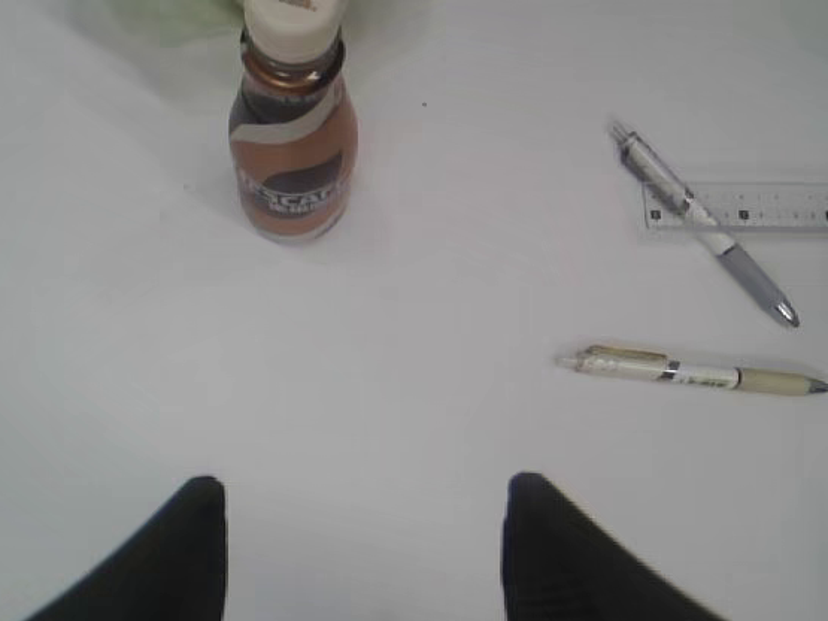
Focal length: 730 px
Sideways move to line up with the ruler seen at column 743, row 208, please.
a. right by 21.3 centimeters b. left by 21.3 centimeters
a. right by 21.3 centimeters
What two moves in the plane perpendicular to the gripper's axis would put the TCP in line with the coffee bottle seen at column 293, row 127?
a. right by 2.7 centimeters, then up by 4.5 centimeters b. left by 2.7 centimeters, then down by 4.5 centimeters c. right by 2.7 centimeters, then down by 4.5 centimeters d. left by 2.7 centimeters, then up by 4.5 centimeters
d. left by 2.7 centimeters, then up by 4.5 centimeters
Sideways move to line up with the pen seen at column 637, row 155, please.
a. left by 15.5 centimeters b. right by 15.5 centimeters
b. right by 15.5 centimeters
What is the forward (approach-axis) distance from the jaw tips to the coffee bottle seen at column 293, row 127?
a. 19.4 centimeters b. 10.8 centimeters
a. 19.4 centimeters
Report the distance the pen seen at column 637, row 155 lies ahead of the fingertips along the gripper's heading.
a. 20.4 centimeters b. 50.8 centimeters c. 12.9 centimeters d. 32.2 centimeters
d. 32.2 centimeters
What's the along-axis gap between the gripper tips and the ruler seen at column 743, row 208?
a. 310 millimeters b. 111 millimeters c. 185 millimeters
a. 310 millimeters
